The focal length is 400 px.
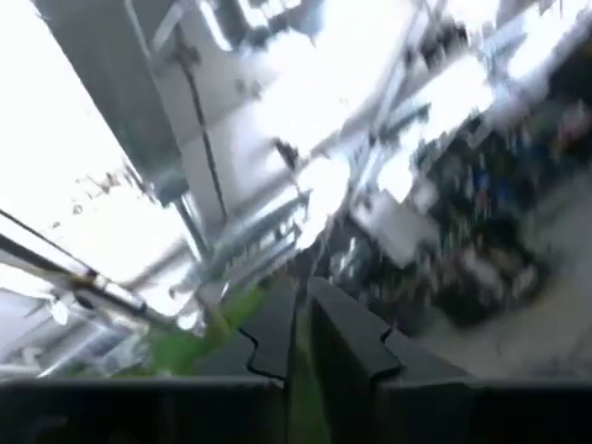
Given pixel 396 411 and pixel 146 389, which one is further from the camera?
pixel 396 411

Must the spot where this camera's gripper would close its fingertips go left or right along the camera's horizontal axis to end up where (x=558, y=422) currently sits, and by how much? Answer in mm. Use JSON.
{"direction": "right", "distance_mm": 22}

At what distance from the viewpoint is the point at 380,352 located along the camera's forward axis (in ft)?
0.222

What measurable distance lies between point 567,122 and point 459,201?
98.6cm

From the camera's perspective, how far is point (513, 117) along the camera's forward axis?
11.050ft

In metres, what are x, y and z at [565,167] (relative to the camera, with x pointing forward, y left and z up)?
(3.184, -2.044, 0.418)

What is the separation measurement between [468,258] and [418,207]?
57.4cm

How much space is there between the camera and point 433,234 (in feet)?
11.330

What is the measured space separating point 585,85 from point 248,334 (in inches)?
153.09

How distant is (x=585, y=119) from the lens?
318.9 cm

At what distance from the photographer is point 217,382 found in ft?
0.116

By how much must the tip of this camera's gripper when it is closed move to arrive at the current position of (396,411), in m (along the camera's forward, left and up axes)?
(-0.052, -0.012, -0.007)

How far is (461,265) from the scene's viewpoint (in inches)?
130.65

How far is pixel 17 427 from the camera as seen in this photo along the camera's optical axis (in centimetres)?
3.4

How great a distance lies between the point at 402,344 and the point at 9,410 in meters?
0.058

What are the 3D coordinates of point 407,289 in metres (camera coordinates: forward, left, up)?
(3.429, -0.929, -0.564)

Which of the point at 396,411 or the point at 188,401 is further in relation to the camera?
the point at 396,411

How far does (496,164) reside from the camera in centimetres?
338.8

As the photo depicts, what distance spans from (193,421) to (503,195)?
3687 mm

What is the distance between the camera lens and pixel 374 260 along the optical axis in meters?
3.588

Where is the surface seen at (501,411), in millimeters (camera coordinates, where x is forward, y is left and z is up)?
(38, -19, -17)

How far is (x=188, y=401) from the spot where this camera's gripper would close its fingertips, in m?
0.076
